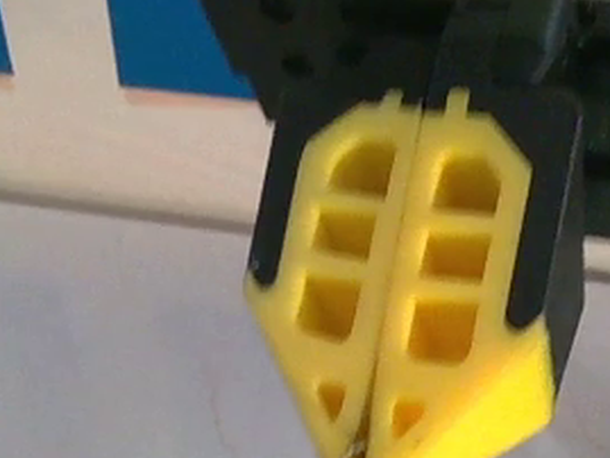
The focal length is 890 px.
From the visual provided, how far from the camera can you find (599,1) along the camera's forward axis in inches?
6.01

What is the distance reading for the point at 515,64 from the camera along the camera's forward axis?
5.66 inches

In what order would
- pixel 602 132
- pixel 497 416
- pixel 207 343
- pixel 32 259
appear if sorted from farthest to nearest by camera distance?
1. pixel 32 259
2. pixel 207 343
3. pixel 602 132
4. pixel 497 416

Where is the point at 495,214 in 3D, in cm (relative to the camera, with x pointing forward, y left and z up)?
(13.9, -3.0, 0.2)

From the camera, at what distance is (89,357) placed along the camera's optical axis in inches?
28.65

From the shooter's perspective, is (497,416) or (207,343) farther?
(207,343)

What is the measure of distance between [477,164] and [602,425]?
1.797ft

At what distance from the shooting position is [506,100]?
0.142 metres

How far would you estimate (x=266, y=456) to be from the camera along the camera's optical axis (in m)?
0.623

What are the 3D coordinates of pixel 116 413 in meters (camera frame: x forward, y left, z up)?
(0.668, 0.138, -0.137)

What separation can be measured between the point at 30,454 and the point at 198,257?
0.263 metres

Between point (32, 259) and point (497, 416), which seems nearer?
point (497, 416)

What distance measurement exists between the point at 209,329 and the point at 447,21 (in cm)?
62.2

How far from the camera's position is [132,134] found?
2.943 feet

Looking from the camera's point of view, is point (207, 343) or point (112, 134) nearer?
point (207, 343)

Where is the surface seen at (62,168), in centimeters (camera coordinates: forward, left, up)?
(94.5, 24.6, 6.0)

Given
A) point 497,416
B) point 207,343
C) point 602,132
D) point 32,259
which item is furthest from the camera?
point 32,259

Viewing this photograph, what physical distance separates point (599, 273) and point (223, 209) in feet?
1.222

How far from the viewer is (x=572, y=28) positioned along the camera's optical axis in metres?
0.153

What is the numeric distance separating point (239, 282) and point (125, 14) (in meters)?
0.263

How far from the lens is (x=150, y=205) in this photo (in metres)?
0.933

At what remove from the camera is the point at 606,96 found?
161 millimetres

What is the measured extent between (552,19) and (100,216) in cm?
81.0
